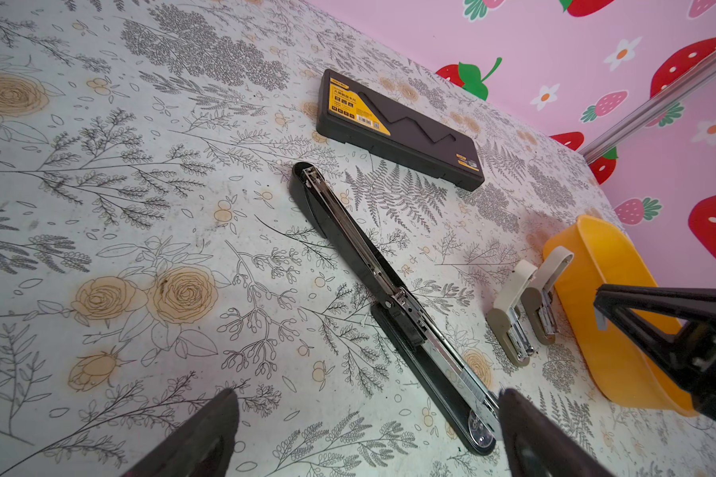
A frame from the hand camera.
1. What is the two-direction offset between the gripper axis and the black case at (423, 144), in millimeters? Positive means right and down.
[74, -45]
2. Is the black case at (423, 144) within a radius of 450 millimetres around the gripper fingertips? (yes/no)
yes
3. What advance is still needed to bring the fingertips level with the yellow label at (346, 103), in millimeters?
297
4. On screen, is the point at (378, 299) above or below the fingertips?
above
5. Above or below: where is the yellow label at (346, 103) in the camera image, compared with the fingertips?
above
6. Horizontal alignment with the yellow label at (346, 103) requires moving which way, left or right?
left
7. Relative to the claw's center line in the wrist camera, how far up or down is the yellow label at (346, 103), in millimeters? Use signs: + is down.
-91
